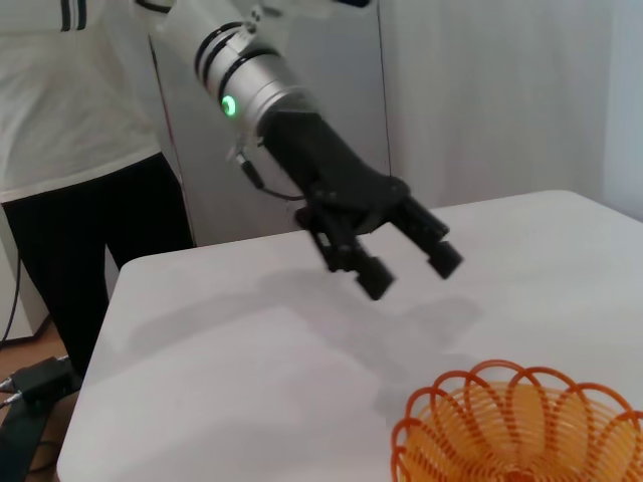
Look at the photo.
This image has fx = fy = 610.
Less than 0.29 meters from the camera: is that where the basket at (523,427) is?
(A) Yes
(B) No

(B)

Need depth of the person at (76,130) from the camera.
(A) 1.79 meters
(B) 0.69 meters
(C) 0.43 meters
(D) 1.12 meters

(D)

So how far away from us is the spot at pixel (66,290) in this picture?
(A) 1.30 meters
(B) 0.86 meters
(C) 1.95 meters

(A)

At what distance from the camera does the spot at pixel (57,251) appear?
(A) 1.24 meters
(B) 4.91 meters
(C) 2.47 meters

(A)

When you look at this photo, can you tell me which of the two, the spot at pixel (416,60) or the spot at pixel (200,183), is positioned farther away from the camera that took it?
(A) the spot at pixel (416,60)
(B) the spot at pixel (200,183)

(B)

